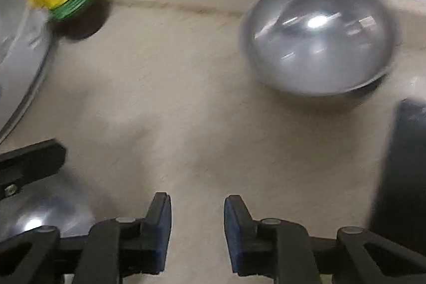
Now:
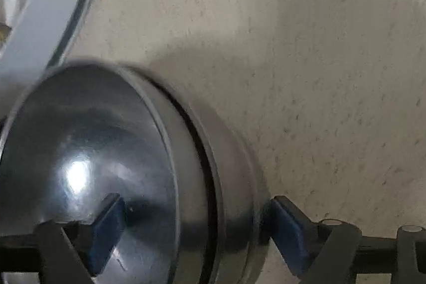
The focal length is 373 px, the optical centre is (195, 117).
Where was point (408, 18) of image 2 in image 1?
[274, 134]
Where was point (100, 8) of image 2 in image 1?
[51, 86]
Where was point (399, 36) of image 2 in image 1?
[264, 146]
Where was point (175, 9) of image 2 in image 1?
[108, 102]
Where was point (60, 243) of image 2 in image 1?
on the gripper
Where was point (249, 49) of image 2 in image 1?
[156, 143]
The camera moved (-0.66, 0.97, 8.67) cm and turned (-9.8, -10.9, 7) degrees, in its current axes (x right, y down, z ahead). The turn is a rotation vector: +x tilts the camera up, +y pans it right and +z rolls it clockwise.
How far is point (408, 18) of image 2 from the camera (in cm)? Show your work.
In image 1: (274, 134)
Lens distortion: too large to triangulate
Estimated depth ≈ 17.3 cm
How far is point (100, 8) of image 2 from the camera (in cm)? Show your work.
In image 1: (51, 86)
Lens distortion: too large to triangulate
Estimated depth ≈ 30.3 cm
